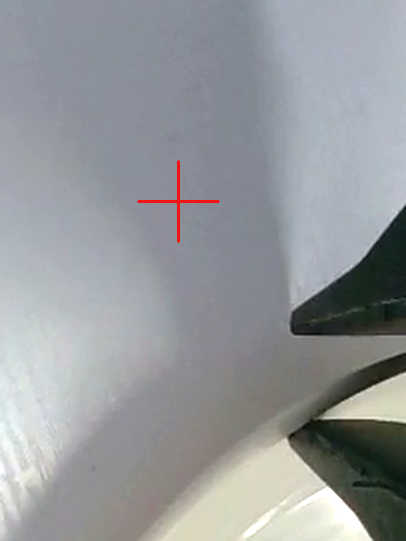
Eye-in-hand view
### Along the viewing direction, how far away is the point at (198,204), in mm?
Approximately 146 mm.

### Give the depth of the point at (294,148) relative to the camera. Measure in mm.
It's about 153 mm away.

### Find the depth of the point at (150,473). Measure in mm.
144 mm or so.

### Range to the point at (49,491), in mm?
About 138 mm from the camera.

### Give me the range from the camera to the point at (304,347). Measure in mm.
That's 155 mm.

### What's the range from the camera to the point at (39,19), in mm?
134 mm, roughly.

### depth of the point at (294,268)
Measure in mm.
It's roughly 153 mm from the lens.

